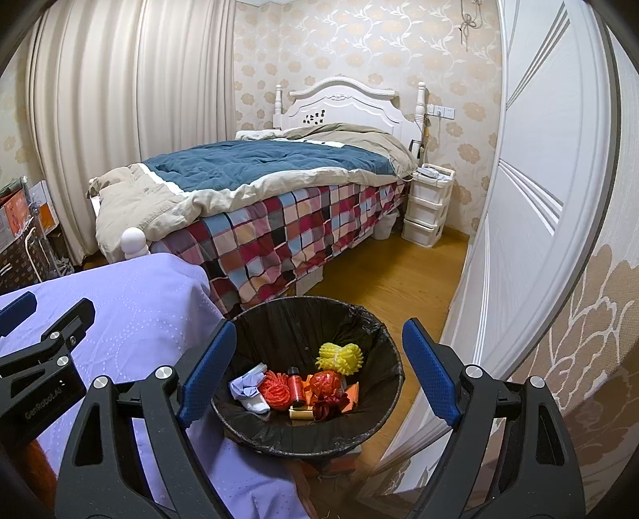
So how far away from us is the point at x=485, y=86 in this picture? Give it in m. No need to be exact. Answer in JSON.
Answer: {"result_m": 1.2}
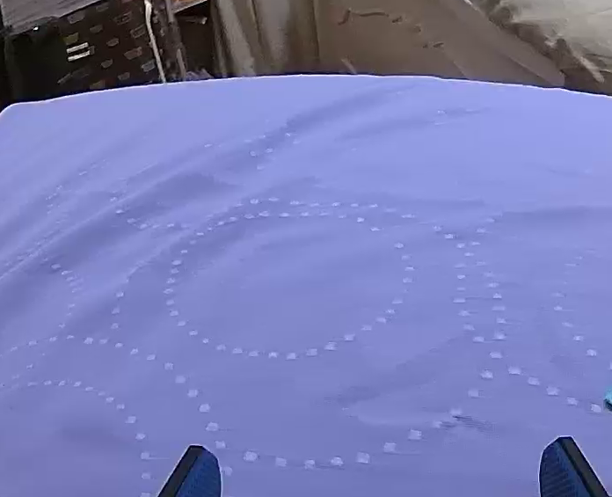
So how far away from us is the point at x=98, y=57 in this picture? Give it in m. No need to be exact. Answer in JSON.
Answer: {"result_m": 0.9}
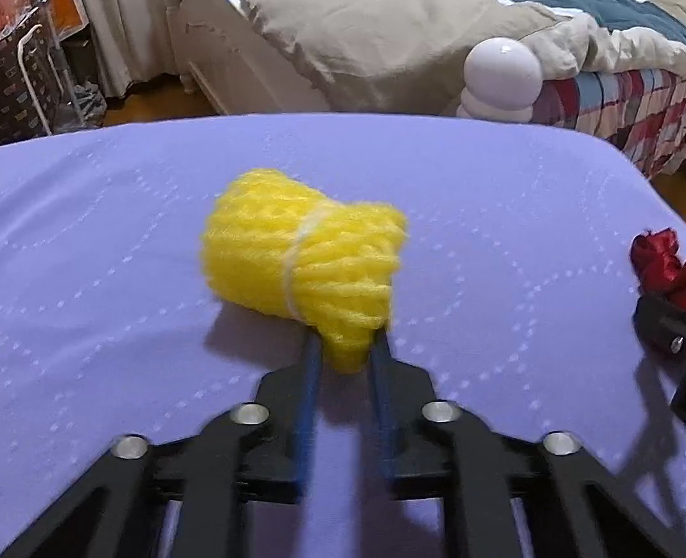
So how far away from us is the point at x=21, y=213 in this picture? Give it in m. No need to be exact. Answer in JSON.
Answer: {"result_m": 0.2}
